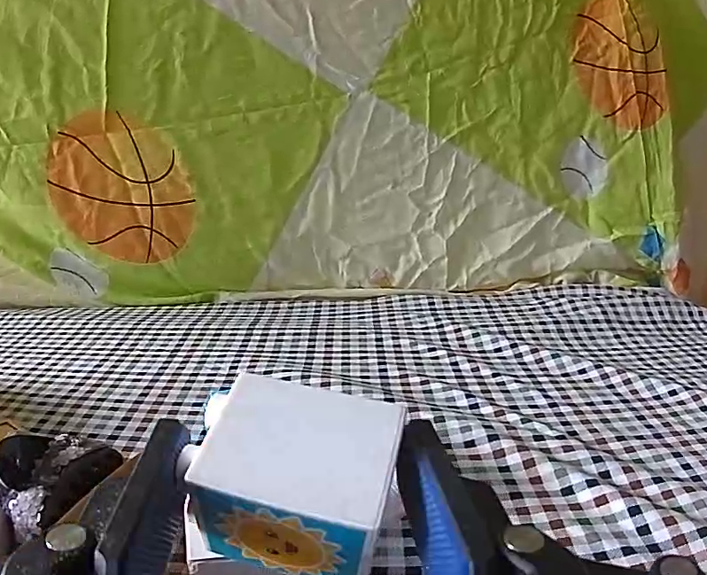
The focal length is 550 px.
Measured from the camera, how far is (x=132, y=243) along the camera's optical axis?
1.677ft

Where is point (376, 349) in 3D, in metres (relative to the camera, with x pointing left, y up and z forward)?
(-0.018, -0.050, 0.435)

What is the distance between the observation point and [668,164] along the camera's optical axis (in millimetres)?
534

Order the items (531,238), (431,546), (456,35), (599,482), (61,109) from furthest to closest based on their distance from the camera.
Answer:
1. (531,238)
2. (456,35)
3. (61,109)
4. (599,482)
5. (431,546)

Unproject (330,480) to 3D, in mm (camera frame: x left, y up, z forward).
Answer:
(4, -36, 97)

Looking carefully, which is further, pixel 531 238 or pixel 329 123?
pixel 531 238

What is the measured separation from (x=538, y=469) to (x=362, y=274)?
328 millimetres

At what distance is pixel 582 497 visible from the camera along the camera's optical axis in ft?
0.764

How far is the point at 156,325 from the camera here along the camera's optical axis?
0.484 metres

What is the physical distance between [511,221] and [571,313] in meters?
0.120

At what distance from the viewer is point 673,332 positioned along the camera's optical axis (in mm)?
450

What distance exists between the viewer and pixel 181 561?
193mm

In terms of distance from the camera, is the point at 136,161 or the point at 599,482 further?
the point at 136,161

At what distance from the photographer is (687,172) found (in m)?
0.552

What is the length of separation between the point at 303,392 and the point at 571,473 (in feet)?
0.638

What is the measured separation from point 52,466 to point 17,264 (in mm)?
402

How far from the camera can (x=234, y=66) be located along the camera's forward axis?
1.568ft

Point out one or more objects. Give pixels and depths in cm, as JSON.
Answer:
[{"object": "white sun box", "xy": [298, 480], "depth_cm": 9.7}]
